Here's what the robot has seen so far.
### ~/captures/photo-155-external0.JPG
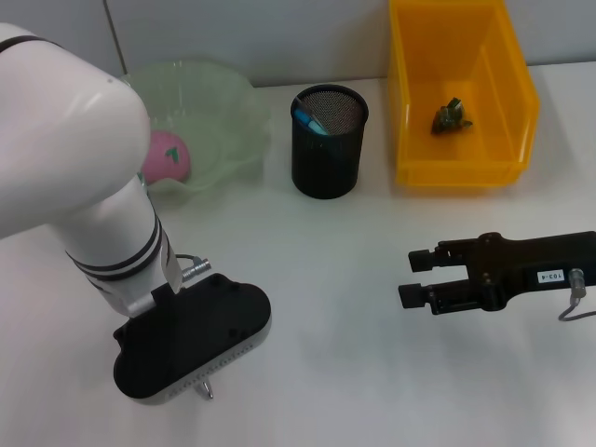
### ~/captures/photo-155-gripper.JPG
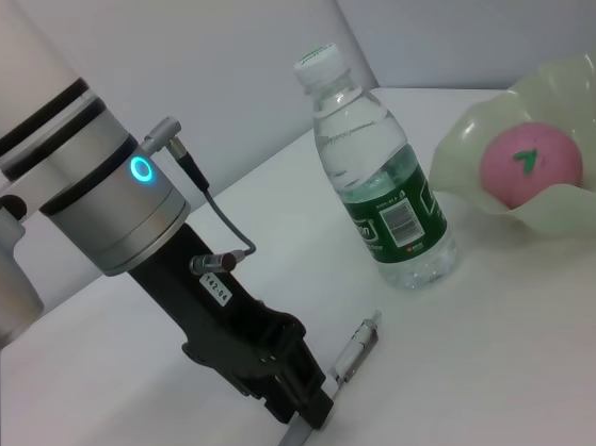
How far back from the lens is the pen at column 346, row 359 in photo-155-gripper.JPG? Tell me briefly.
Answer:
Around 41.9 cm.
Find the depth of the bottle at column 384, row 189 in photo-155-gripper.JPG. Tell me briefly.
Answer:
Somewhere near 41.8 cm.
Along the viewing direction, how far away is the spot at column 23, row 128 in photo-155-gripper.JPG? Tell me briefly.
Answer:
Depth: 28.1 cm.
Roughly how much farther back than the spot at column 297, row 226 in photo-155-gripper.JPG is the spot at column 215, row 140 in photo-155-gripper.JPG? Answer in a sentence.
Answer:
It's 20.1 cm farther away.
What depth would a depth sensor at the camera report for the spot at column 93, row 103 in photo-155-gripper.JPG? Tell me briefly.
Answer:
Close to 30.0 cm.
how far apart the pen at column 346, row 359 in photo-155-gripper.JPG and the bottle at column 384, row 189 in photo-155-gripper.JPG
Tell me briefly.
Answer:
About 11.4 cm apart.
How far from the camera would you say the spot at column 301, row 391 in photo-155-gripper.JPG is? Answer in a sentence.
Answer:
The depth is 35.7 cm.
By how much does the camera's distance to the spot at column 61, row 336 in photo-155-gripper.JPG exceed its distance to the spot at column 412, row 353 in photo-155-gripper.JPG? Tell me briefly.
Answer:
Roughly 31.1 cm.
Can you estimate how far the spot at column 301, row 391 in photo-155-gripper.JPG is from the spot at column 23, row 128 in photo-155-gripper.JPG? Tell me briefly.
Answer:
Around 19.5 cm.
